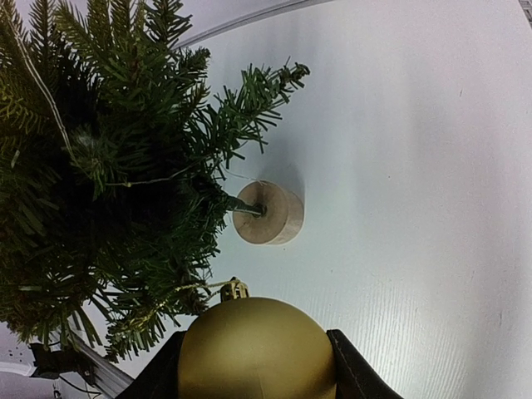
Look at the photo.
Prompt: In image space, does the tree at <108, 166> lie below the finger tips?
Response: no

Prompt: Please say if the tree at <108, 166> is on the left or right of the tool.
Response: left

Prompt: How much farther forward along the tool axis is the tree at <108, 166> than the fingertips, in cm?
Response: 2.2

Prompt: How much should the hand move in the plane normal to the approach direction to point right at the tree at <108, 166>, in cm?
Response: left: 5.0, up: 6.0

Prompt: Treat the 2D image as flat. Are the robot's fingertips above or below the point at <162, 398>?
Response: above

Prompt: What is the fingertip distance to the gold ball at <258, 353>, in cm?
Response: 2.3

